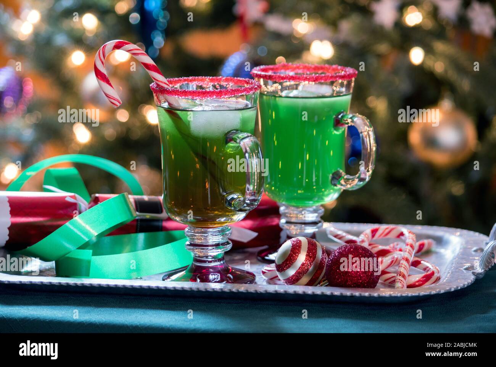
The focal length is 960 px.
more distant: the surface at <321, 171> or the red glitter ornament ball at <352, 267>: The surface at <321, 171>.
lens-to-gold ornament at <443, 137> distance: 108 cm.
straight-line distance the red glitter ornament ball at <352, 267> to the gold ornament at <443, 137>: 49 cm.
